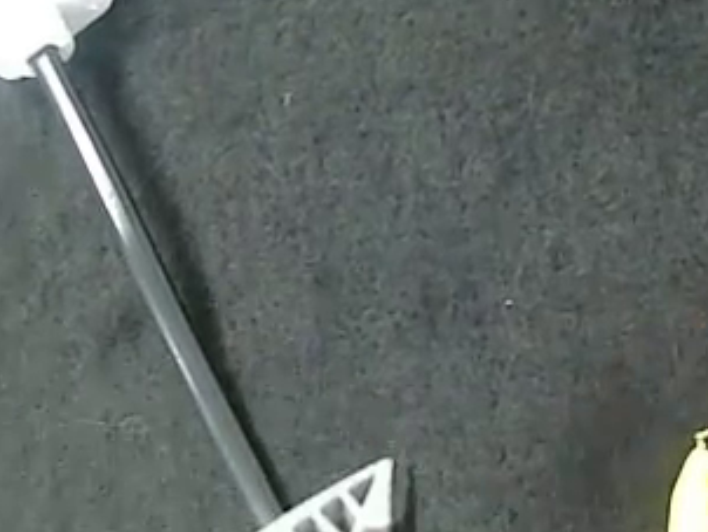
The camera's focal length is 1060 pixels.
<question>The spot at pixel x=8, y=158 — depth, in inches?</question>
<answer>8.0 in</answer>
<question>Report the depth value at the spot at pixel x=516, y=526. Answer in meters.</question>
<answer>0.148 m</answer>
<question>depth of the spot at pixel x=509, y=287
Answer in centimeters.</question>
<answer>15.7 cm</answer>
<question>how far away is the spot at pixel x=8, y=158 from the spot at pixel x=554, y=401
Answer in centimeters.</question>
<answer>11.3 cm</answer>
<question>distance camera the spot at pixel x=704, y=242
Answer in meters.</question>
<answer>0.147 m</answer>
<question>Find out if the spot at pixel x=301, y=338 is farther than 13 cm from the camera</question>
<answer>yes</answer>
